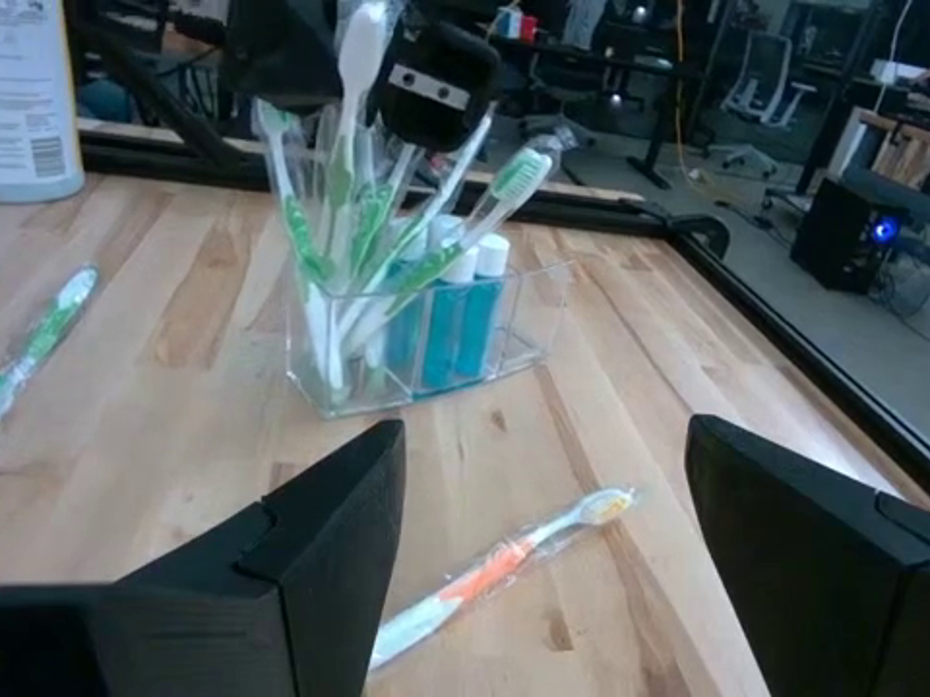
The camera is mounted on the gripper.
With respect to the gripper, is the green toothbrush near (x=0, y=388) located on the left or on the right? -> To grasp the green toothbrush near (x=0, y=388), the jaws have to slide left.
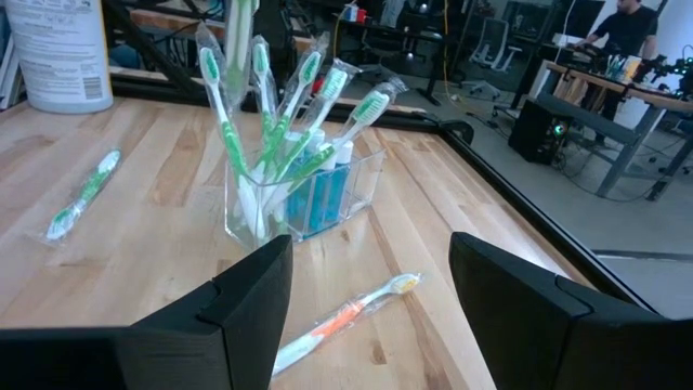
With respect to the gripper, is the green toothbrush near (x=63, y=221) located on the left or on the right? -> To grasp the green toothbrush near (x=63, y=221), the jaws have to slide left.
